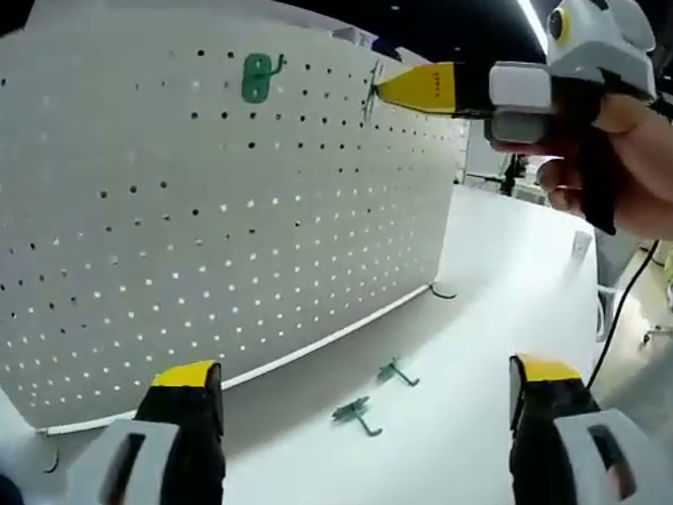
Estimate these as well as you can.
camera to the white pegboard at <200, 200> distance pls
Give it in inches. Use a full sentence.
In camera coordinates, the white pegboard at <200, 200> has a depth of 8 inches.
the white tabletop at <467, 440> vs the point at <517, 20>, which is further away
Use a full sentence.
Between the white tabletop at <467, 440> and the point at <517, 20>, the more distant from the lens is the point at <517, 20>.
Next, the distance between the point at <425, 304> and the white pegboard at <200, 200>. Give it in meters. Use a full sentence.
The point at <425, 304> and the white pegboard at <200, 200> are 0.40 meters apart.
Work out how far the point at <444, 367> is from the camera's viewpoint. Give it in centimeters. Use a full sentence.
The point at <444, 367> appears at a camera distance of 33 centimeters.
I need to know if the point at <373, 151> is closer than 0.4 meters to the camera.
Yes.
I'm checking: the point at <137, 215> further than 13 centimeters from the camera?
Yes.
